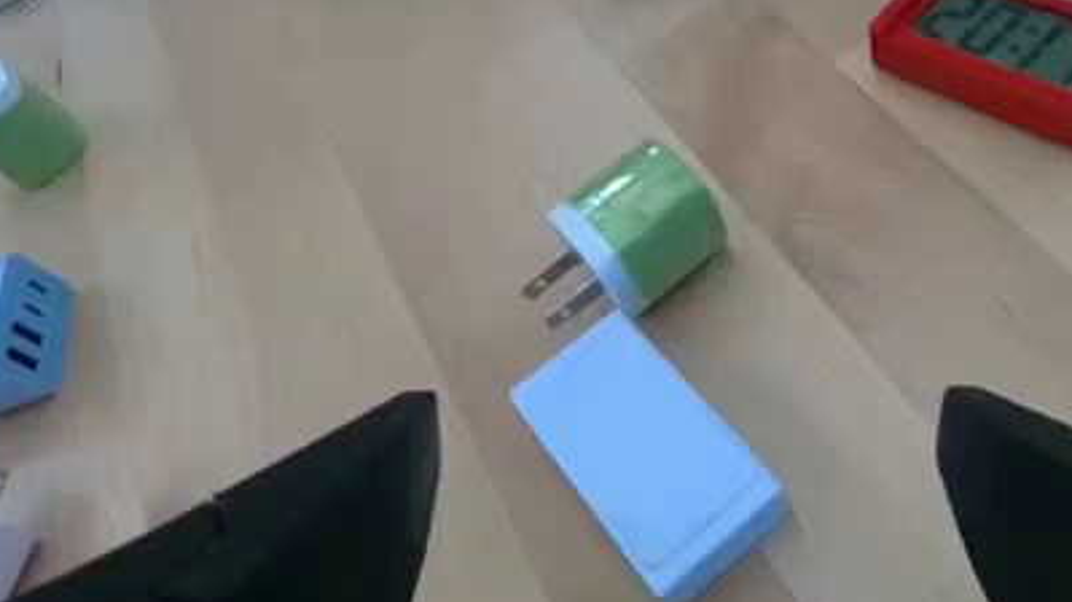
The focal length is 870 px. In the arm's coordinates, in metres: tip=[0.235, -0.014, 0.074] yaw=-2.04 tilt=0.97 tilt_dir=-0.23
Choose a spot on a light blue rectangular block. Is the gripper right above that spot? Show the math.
Light blue rectangular block: pixel (683, 495)
Spot straight below the gripper: (812, 588)
Gap right in the picture: about -0.023 m
Gap up in the picture: about 0.017 m
Picture right, in the arm's axes = (cos(yaw), sin(yaw)) = (cos(-2.04), sin(-2.04)) = (-0.452, -0.892)
Picture up, in the arm's axes = (-sin(yaw), cos(yaw)) = (0.892, -0.452)
Move = gap right * picture right + gap up * picture up = -0.023 * (-0.452, -0.892) + 0.017 * (0.892, -0.452) = (0.026, 0.013) m
New position = tip + move = (0.235, -0.014) + (0.026, 0.013) = (0.261, -0.001) m
Distance to move = sqrt(0.026^2 + 0.013^2) = 0.029 m
Lined up (within 0.02 m)? 0.029 >= 0.02, so no
